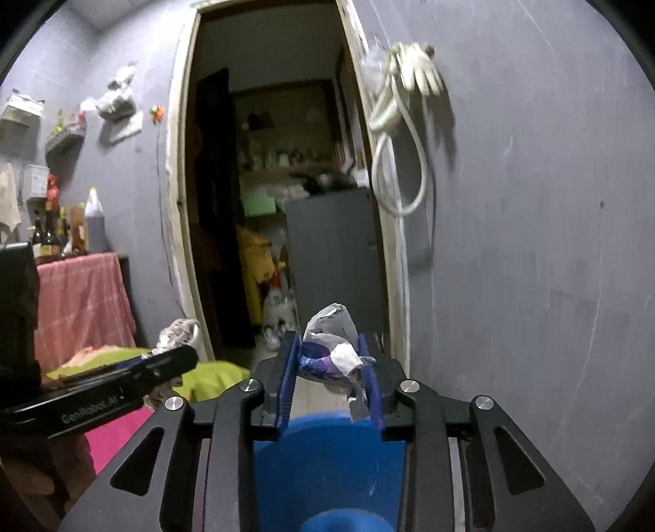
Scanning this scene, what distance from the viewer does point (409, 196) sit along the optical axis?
0.739 metres

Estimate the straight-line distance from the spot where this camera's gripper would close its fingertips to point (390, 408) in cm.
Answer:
6.4

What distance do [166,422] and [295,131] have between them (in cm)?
220.9

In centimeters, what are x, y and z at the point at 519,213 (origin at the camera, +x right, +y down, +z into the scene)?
(36.3, -11.2, 35.8)

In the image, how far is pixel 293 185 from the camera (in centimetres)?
194.4

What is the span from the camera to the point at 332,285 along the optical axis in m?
1.155

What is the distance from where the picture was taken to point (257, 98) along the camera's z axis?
1.791 m

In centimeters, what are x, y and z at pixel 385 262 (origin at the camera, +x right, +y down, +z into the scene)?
(20.3, -3.4, 83.2)

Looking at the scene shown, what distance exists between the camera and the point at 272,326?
63.96 inches

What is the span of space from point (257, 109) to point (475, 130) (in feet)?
6.617

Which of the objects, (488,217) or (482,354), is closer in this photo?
(488,217)

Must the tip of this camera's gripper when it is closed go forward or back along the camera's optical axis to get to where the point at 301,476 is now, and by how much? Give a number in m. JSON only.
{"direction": "forward", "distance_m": 0.203}

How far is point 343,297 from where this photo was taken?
1168 mm

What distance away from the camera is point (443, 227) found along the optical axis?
671 millimetres

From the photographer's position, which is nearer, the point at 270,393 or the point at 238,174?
the point at 270,393

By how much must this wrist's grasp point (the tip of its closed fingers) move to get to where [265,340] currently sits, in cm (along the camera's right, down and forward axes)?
(-38.6, 39.8, 142.9)

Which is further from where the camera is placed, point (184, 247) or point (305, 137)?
point (305, 137)

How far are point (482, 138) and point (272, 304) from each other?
151.9cm

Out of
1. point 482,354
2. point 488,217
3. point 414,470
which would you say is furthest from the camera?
point 482,354

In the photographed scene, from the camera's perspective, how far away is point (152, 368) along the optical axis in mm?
106

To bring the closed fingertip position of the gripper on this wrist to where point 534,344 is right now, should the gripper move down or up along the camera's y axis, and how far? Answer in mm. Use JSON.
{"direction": "down", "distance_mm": 99}

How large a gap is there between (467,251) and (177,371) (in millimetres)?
640

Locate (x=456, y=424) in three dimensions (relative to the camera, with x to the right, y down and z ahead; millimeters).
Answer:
(41, 47, 60)

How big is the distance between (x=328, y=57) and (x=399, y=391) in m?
2.205

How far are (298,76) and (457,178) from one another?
76.01 inches

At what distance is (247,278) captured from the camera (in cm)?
164.4

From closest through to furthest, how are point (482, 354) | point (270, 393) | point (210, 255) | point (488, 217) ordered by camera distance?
point (270, 393)
point (488, 217)
point (482, 354)
point (210, 255)
